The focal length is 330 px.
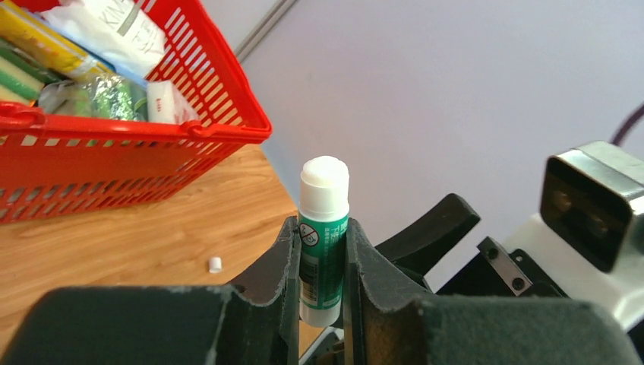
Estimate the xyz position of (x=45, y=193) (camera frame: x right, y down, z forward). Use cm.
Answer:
(-30.4, 0.8, 34.9)

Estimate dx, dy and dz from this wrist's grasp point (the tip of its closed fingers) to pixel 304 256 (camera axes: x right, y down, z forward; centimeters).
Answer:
(-0.7, 1.0, -2.3)

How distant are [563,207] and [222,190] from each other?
0.633m

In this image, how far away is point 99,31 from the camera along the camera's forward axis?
403 millimetres

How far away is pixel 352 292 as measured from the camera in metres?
0.093

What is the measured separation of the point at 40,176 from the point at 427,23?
0.733 metres

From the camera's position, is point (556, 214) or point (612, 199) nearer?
point (612, 199)

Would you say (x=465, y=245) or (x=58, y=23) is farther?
(x=465, y=245)

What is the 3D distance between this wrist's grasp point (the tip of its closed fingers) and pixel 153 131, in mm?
249

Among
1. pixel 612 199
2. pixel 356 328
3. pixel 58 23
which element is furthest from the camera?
pixel 58 23

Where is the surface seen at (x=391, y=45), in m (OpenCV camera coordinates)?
(0.148, -0.327, 0.763)

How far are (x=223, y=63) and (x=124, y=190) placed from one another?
234mm

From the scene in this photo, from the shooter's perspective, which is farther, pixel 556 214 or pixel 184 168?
pixel 184 168

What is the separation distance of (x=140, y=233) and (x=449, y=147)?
63.2 cm

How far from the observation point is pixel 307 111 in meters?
0.881

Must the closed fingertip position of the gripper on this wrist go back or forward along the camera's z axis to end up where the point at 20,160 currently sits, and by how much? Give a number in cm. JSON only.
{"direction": "forward", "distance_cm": 13.1}

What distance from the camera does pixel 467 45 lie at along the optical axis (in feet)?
2.279

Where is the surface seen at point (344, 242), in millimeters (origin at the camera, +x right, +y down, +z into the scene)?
(6, 22, 127)

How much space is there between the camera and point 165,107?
0.373 meters

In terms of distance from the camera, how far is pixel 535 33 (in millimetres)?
639

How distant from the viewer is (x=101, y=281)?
426mm

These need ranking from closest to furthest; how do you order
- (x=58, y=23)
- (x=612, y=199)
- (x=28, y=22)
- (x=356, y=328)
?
(x=356, y=328)
(x=612, y=199)
(x=28, y=22)
(x=58, y=23)

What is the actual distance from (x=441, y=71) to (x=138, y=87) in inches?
23.72

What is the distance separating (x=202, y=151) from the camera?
44.2cm

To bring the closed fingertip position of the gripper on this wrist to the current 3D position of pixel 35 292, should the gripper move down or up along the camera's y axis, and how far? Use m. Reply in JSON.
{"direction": "down", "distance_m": 0.104}

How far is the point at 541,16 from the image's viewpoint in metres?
0.632

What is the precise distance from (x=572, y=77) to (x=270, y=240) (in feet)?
2.252
